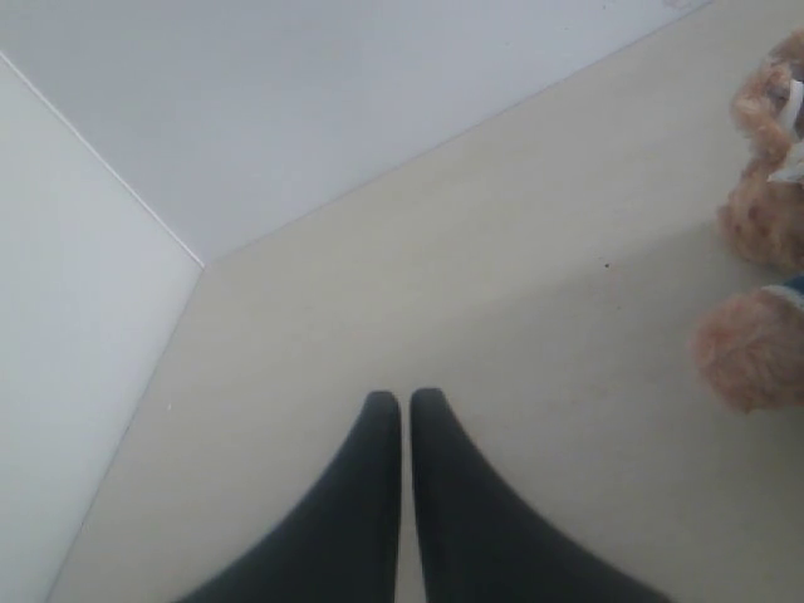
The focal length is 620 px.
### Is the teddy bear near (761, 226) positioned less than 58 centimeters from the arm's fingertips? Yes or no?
yes

